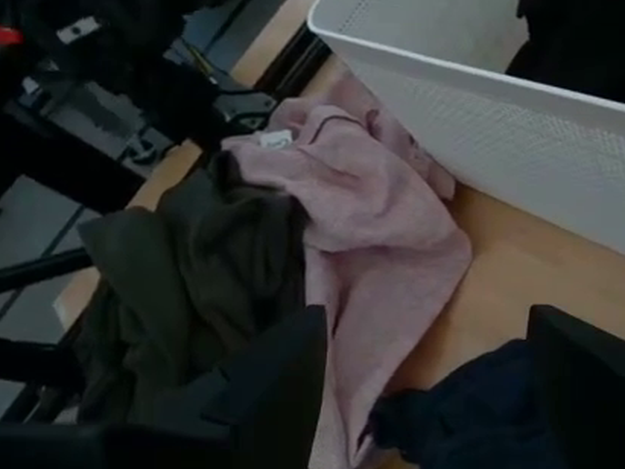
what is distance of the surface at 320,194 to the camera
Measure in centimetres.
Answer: 46.6 centimetres
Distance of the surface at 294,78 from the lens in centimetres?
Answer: 68.4 centimetres
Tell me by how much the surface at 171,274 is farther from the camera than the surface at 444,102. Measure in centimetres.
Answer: 17.0 centimetres
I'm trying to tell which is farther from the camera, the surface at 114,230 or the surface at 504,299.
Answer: the surface at 114,230
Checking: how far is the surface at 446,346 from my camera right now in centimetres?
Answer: 41.6 centimetres
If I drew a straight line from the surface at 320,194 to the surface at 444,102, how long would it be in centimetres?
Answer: 18.6 centimetres
